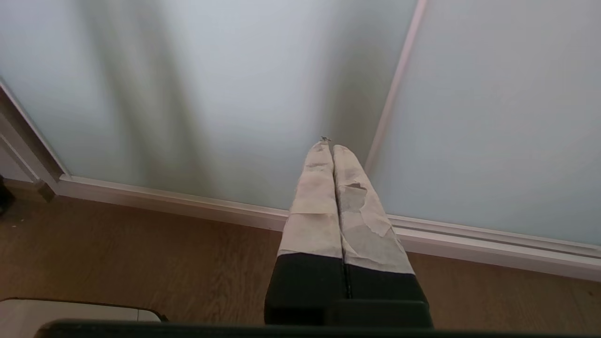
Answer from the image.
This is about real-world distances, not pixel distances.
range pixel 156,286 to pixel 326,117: 59 centimeters.
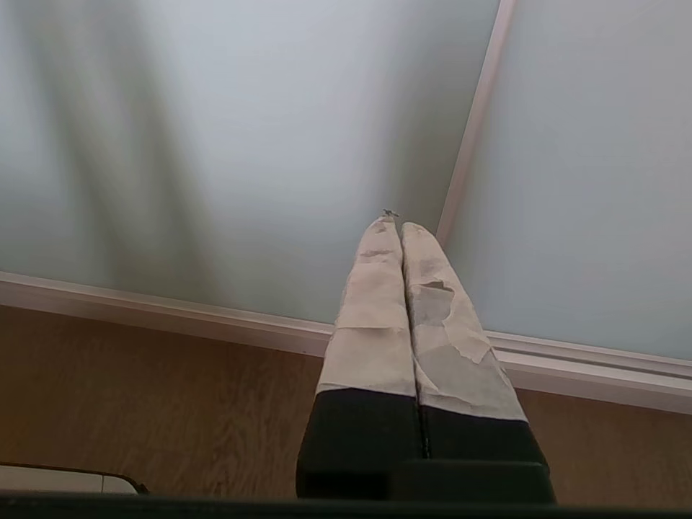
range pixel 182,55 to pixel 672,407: 102 centimeters.
